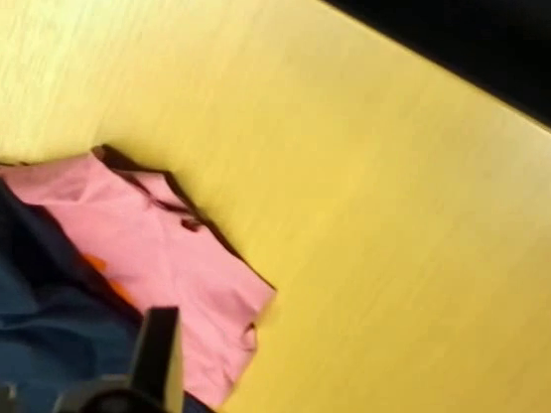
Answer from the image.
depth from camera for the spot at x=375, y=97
45.7 cm
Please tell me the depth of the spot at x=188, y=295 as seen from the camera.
53.0 cm
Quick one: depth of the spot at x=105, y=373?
50.8 cm
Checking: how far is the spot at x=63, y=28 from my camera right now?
50.4 cm
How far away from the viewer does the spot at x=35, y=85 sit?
52.4 cm
